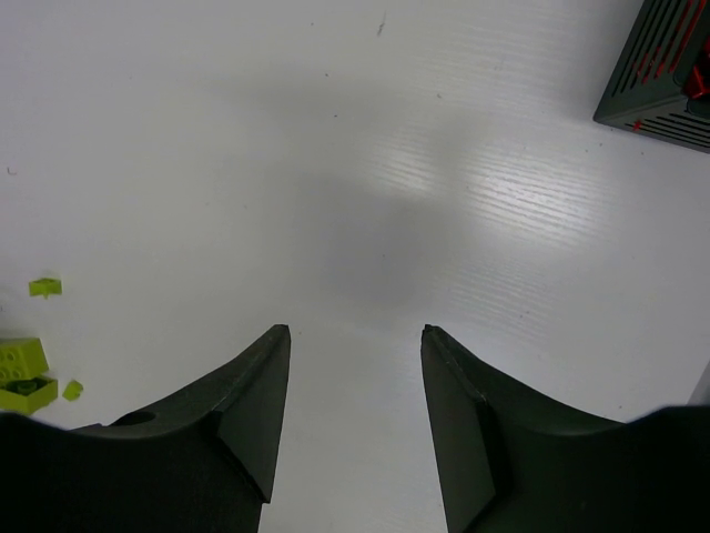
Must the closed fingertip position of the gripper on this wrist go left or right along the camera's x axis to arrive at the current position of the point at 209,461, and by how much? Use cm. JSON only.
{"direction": "left", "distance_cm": 2.1}

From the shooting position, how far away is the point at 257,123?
307mm

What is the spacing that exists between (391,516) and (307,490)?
74 millimetres

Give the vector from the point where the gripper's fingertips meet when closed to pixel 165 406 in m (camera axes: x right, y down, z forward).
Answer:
(-0.034, 0.004, -0.068)

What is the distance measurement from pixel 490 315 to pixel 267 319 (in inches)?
6.60

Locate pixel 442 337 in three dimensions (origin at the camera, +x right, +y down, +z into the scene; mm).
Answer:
(23, 19, 126)

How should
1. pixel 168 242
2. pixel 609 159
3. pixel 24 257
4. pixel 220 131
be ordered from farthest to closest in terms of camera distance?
1. pixel 24 257
2. pixel 168 242
3. pixel 220 131
4. pixel 609 159

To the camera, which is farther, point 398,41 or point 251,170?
point 251,170

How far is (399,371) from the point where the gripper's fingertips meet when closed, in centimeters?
19.2

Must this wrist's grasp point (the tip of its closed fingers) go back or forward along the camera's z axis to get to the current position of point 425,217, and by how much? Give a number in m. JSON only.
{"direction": "forward", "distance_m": 0.153}

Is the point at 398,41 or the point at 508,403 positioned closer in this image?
the point at 508,403

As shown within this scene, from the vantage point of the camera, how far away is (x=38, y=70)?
1.070 feet

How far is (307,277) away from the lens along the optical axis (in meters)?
0.33

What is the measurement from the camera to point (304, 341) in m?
0.34

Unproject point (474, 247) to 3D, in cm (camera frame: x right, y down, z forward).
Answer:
(7.6, -1.7, 30.0)

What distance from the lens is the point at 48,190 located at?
0.35 metres

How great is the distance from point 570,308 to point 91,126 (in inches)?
14.81

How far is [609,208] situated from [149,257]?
33.8 cm

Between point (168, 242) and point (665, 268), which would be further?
point (168, 242)

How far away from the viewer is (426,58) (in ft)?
0.91

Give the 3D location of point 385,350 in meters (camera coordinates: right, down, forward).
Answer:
(0.017, 0.059, 0.329)

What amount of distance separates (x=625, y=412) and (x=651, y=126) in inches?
7.72

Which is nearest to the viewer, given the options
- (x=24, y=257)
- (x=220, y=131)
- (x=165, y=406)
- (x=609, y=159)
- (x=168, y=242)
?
(x=165, y=406)

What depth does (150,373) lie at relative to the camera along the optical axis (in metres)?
0.37

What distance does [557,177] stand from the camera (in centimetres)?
28.1

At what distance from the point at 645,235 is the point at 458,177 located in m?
0.13

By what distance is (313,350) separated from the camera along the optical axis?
0.34 metres
